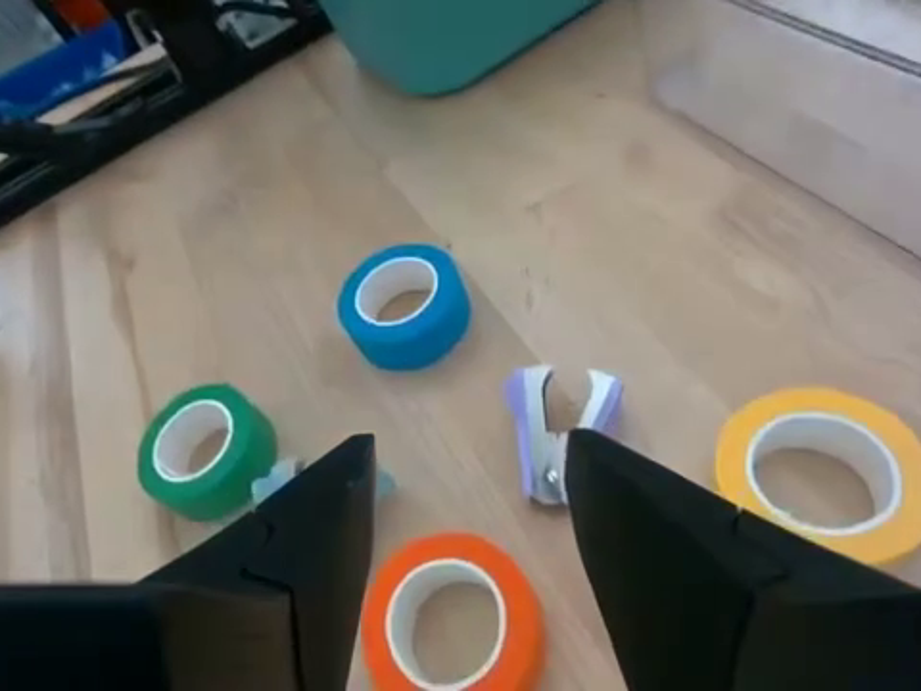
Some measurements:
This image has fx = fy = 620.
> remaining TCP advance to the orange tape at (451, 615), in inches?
3.5 in or so.
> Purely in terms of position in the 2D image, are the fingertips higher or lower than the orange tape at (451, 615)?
In the 2D image, the fingertips appear higher than the orange tape at (451, 615).
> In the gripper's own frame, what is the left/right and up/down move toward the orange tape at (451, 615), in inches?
You'd move 0.2 in to the right and 4.7 in down.
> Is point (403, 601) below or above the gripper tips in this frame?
In the frame, point (403, 601) is below the gripper tips.
